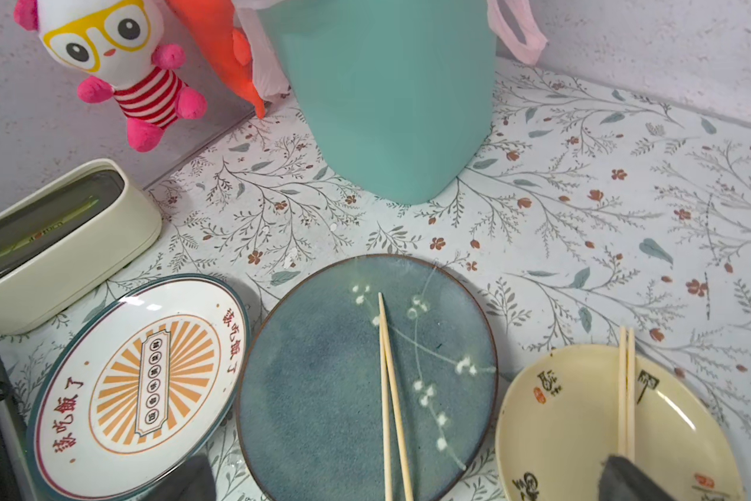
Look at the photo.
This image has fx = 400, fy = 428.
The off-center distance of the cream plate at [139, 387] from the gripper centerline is 10.0 inches to the left.
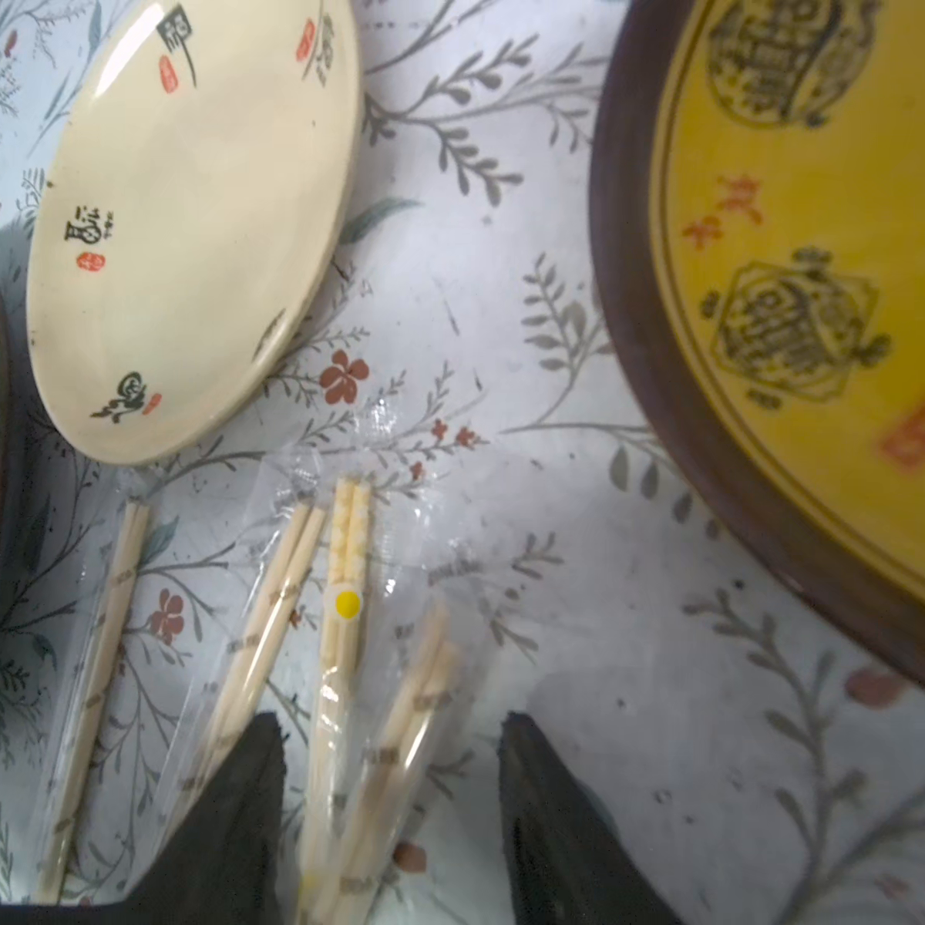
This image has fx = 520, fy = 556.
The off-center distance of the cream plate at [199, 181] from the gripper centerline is 2.6 inches to the left.
